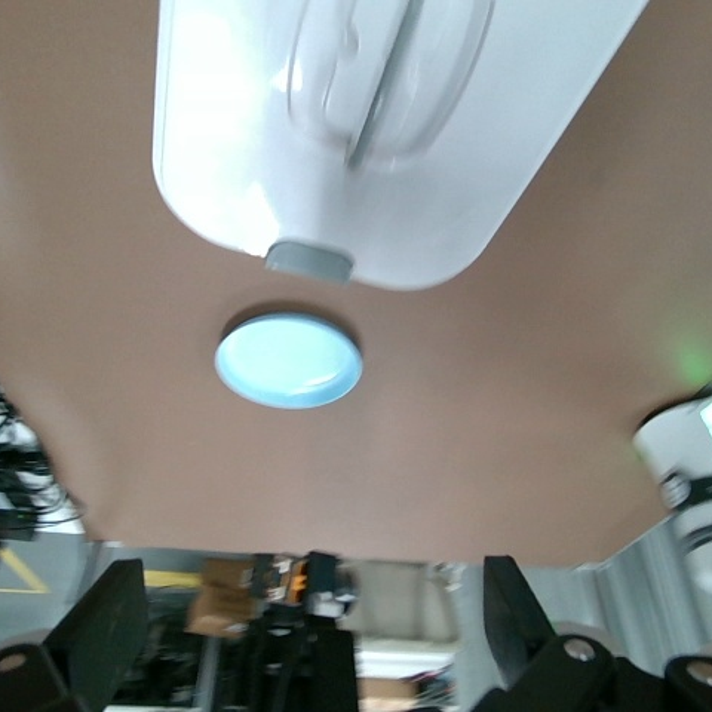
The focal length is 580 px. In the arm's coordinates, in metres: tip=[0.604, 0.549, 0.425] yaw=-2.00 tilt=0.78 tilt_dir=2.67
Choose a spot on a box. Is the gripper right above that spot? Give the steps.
Box: at (365, 134)
Where the gripper would land: (348, 97)
Offset right in the picture ≈ 0.010 m
Offset up in the picture ≈ -0.023 m
Picture right, in the arm's axes = (cos(yaw), sin(yaw)) = (cos(-2.00), sin(-2.00)) = (-0.416, -0.909)
Picture up, in the arm's axes = (-sin(yaw), cos(yaw)) = (0.909, -0.416)
Move = offset right × picture right + offset up × picture up = 0.010 × (-0.416, -0.909) + (-0.023) × (0.909, -0.416) = (-0.025, 0.000) m
Goal = tip + move = (0.604, 0.549) + (-0.025, 0.000) = (0.579, 0.549) m
Distance to move = √((-0.025)² + 0.000²) = 0.025 m
Lined up (within 0.02 m)? 0.025 ≥ 0.02, so no
